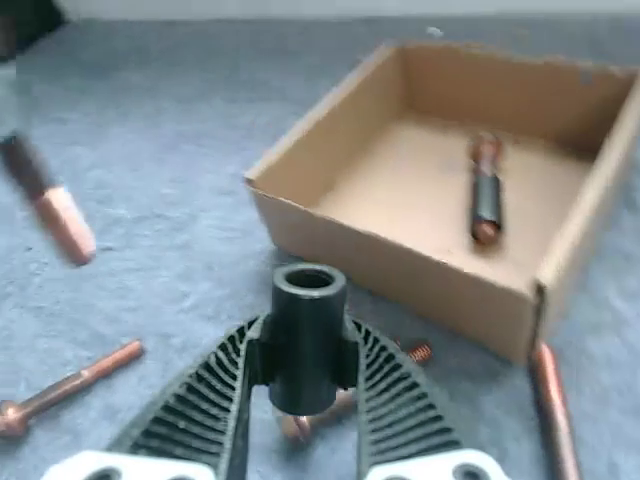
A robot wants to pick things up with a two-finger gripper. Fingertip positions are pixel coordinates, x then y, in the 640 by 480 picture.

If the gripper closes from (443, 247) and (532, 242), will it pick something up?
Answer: No

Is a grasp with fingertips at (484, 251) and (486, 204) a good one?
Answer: No

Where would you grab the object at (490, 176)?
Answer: [[450, 195], [522, 195]]

